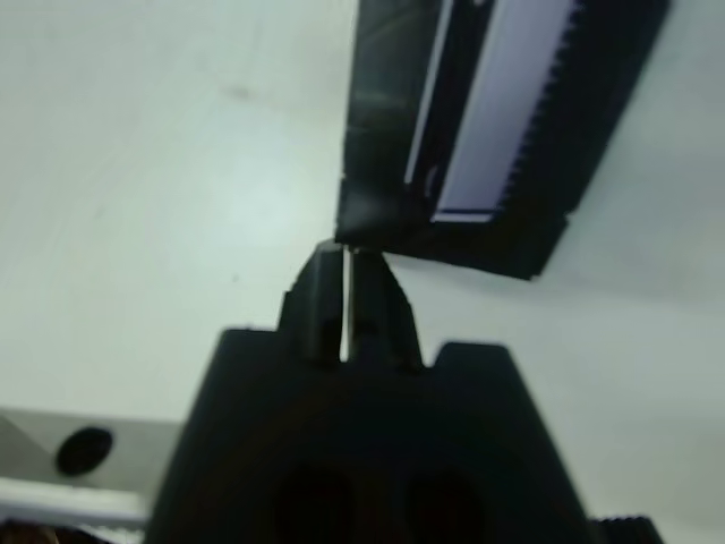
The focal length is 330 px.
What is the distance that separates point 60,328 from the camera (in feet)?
0.572

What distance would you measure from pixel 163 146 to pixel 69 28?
0.043 meters

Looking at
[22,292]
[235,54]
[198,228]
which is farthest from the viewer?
[22,292]

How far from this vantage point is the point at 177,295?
0.144 meters

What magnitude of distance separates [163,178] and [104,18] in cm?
4.8

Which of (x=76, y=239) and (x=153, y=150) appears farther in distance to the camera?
(x=76, y=239)

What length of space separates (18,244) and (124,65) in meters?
0.103

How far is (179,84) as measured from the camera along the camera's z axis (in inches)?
4.02

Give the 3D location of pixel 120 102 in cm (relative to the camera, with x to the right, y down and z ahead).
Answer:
(-7.3, -5.6, 10.8)

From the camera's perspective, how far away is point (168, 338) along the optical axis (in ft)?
0.528

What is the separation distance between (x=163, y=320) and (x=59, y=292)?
0.055m

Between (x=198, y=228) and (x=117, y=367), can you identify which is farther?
(x=117, y=367)

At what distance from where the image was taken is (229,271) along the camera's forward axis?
0.438ft

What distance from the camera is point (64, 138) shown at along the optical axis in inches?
4.62

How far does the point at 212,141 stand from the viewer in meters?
0.109

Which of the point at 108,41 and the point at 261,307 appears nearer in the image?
the point at 108,41

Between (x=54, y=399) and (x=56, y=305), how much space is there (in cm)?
9.9

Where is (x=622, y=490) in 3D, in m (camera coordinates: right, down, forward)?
(0.133, 0.104, 0.156)

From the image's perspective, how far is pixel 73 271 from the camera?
0.490 ft

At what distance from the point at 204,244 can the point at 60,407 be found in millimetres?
197

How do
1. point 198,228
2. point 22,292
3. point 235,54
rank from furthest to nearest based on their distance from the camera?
point 22,292 > point 198,228 > point 235,54

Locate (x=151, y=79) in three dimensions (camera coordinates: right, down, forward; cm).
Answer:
(-6.0, -6.0, 10.3)

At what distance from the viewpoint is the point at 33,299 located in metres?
0.166
